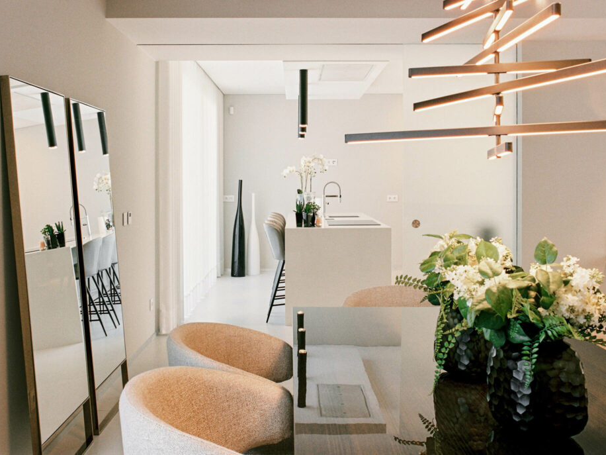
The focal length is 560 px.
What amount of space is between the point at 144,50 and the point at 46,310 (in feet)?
8.38

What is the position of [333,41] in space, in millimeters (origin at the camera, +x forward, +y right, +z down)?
(3989, 214, -1323)

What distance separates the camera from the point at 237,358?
7.45 ft

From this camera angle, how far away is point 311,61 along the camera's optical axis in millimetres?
4720

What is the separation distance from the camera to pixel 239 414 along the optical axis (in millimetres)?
1657

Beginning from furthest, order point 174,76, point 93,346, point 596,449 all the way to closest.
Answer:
point 174,76, point 93,346, point 596,449

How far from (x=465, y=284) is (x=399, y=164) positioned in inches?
291

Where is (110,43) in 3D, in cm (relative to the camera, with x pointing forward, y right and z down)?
(360, -124, -119)

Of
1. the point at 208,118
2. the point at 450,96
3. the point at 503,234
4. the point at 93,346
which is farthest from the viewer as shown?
the point at 208,118

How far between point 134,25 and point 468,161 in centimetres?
253

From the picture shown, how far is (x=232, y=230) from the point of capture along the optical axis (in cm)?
852

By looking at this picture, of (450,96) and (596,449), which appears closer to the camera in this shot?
(596,449)

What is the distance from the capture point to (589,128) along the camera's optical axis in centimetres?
145

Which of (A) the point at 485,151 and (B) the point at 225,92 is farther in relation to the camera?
(B) the point at 225,92

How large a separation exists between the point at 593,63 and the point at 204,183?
6.02 metres

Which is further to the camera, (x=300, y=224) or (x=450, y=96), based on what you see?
(x=300, y=224)

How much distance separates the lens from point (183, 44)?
162 inches

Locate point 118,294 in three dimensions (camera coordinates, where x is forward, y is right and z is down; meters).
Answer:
(3.45, -1.14, 0.41)

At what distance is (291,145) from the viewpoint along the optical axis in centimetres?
847

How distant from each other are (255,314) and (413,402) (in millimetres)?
4425

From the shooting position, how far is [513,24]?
3551mm

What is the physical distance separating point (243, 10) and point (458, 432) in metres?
2.94

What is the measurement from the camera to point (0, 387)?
7.34 ft
